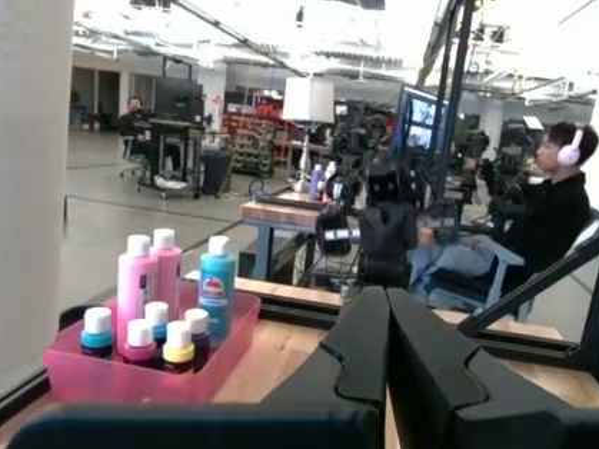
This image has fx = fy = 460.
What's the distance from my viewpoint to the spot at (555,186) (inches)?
74.7 inches
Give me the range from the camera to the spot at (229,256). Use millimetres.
682 millimetres
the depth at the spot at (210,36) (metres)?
5.175 metres
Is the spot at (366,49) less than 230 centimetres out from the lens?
no
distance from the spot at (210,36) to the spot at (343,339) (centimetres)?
558.1 centimetres
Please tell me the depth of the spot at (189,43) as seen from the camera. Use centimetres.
524.0 centimetres
